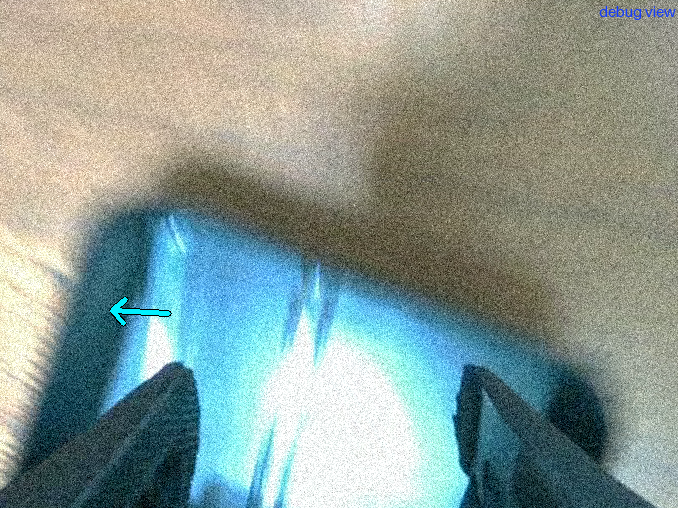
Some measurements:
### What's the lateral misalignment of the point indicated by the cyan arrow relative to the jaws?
88 millimetres left

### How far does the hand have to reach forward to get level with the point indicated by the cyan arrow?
approximately 104 millimetres

